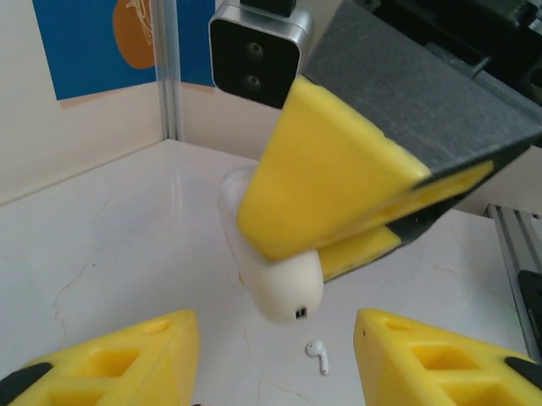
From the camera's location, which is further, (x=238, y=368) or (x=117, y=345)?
(x=238, y=368)

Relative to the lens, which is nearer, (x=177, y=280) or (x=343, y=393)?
(x=343, y=393)

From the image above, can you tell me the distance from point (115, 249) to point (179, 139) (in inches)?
18.55

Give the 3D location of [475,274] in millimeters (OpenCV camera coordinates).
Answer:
(271, 98, 440)

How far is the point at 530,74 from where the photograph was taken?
0.094 meters

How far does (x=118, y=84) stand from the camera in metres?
0.679

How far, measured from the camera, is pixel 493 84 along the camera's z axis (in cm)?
8.5

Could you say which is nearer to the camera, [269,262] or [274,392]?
[269,262]

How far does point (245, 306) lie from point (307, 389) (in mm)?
110

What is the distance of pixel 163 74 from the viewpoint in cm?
77.3

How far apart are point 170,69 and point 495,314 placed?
2.519 feet

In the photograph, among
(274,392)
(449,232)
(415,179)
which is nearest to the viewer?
(415,179)

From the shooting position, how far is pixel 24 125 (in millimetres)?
534

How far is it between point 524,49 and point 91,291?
41.3cm

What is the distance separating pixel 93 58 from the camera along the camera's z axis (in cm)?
61.5

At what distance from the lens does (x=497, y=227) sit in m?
0.553

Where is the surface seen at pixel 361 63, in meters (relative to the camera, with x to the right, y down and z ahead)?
(0.021, -0.032, 0.077)

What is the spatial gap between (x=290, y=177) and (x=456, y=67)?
5.6 centimetres

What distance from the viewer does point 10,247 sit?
42.2cm

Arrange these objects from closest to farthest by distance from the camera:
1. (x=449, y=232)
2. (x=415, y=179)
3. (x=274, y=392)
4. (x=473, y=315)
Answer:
(x=415, y=179) → (x=274, y=392) → (x=473, y=315) → (x=449, y=232)

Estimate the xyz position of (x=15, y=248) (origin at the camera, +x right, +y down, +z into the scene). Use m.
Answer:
(-0.327, 0.060, 0.421)

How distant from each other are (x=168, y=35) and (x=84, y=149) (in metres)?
0.316

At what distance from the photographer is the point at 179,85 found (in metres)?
0.791
